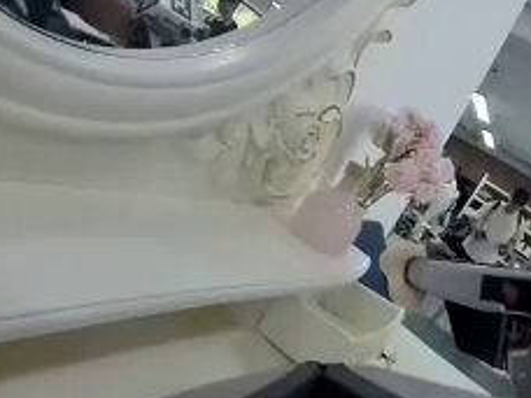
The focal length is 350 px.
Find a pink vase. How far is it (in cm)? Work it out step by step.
Position in the image: (329, 219)
Edges: (315, 190), (341, 253)
Apparent span = √((341 − 315)² + (253 − 190)²) = 68 px
Actual span ≈ 8.0 cm
Depth = focal length × actual span ÷ apparent span = 350 × 8.0 ÷ 68 = 41.2 cm
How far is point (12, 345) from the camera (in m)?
0.185
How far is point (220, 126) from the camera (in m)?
0.308
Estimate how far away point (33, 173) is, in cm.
20.0
